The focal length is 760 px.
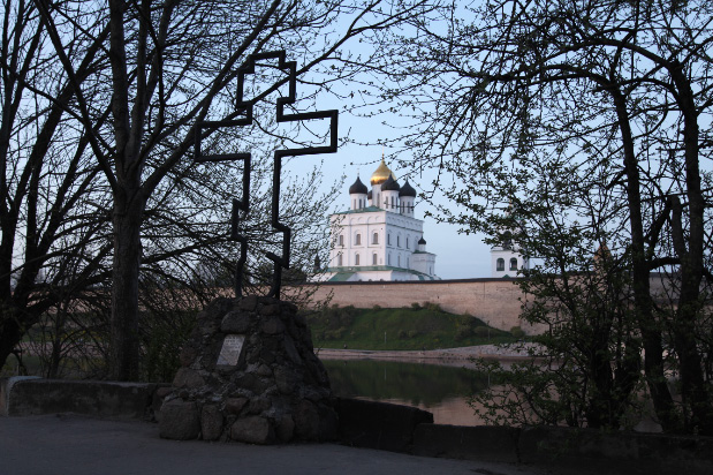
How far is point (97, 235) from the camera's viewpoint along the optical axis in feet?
35.8

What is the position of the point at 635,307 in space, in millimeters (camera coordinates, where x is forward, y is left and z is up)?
(5287, -1949, -487)

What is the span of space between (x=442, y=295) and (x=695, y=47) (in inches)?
2297

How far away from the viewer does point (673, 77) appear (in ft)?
19.3

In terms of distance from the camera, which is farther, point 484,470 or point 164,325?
point 164,325

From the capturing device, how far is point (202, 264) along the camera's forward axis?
11092mm

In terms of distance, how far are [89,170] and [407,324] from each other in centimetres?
4910

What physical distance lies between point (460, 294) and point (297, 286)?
52060 mm

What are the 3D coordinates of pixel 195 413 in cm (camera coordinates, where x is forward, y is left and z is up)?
(556, 119, -129)

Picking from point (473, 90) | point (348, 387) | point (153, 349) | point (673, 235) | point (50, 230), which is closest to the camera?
point (673, 235)

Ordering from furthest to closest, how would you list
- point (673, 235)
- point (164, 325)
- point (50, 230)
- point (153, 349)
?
point (50, 230)
point (164, 325)
point (153, 349)
point (673, 235)

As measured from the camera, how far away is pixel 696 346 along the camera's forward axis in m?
5.12

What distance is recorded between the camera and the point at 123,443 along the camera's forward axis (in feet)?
18.0

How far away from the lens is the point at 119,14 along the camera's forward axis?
8.03 m

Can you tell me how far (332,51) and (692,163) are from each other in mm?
3921

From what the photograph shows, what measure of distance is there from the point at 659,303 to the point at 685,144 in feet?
4.04

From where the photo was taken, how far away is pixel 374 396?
2241cm

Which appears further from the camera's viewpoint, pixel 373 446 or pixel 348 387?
pixel 348 387

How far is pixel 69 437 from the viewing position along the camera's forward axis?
573 cm

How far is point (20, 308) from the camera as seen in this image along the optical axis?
10.9 m

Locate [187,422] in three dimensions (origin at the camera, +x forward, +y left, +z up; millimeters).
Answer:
(5566, 1247, -1361)

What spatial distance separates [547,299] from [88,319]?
26.3 ft

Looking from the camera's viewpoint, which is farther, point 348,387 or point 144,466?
point 348,387
